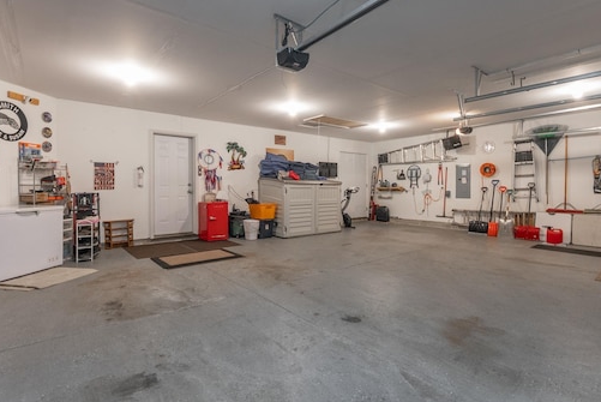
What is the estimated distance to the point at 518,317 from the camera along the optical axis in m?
2.70

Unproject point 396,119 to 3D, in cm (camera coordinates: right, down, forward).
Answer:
(217, -184, 681)

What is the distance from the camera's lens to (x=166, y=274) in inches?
162

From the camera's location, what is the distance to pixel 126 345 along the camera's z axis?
2.33 metres

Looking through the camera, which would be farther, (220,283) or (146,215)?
(146,215)

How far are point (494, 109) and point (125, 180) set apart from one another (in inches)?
283

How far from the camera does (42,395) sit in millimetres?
1782

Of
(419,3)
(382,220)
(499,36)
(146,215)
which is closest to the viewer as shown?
(419,3)

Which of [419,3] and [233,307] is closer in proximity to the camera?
[419,3]

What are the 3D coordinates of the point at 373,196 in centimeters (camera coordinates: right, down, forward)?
(248, -18, 1031)

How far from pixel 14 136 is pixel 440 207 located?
29.7ft

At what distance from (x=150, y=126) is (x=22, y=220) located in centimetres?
305

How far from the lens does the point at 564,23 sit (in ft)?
8.78

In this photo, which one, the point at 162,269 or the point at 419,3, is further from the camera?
the point at 162,269

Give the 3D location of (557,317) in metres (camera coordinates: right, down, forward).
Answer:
(2.27, 1.02, 2.68)

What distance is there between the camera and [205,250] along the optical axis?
5.62m

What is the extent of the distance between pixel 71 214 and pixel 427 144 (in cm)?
832

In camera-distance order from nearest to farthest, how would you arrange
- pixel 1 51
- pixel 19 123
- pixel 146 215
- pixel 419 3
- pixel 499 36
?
pixel 419 3, pixel 499 36, pixel 1 51, pixel 19 123, pixel 146 215

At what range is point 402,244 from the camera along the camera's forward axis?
244 inches

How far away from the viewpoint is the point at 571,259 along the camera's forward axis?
4.74 meters

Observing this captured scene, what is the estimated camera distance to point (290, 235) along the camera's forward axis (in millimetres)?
7046

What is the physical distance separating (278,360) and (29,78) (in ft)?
16.7

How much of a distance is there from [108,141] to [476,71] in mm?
6290
